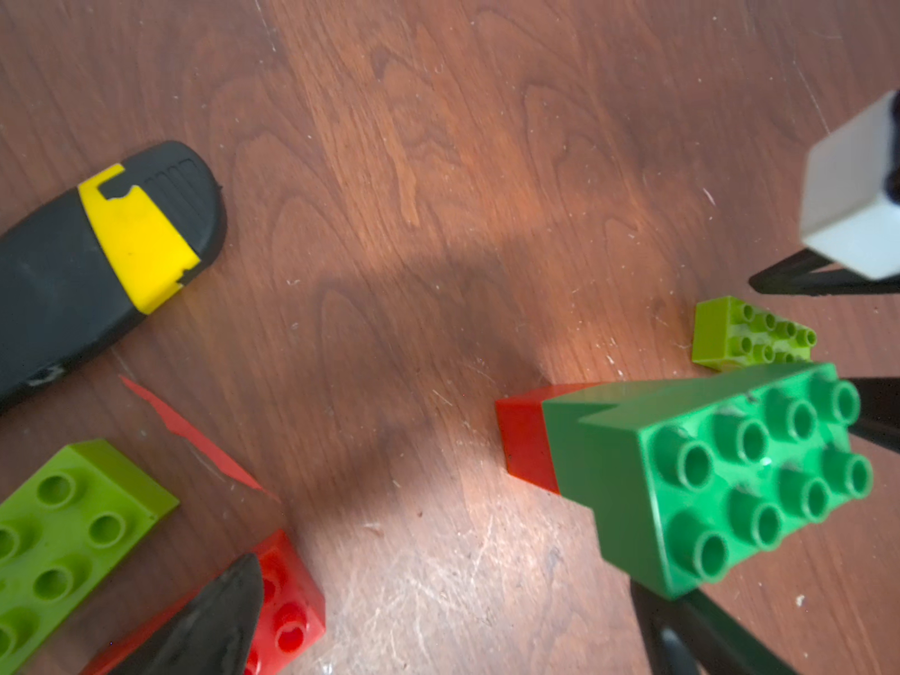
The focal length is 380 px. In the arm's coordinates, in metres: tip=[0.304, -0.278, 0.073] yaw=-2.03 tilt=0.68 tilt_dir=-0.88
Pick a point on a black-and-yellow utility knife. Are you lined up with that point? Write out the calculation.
Black-and-yellow utility knife: at (52, 282)
Spot straight below the gripper: (404, 503)
Gap right in the image ≈ -0.110 m
Gap up in the image ≈ 0.071 m
Image right, in the arm's axes = (cos(yaw), sin(yaw)) = (cos(-2.03), sin(-2.03)) = (-0.443, -0.896)
Image up, in the arm's axes = (-sin(yaw), cos(yaw)) = (0.896, -0.443)
Move = gap right × image right + gap up × image up = -0.110 × (-0.443, -0.896) + 0.071 × (0.896, -0.443) = (0.112, 0.067) m
Target = tip + move = (0.304, -0.278) + (0.112, 0.067) = (0.416, -0.211) m
Distance to move = √(0.112² + 0.067²) = 0.131 m
Lined up (within 0.02 m)? 0.131 ≥ 0.02, so no
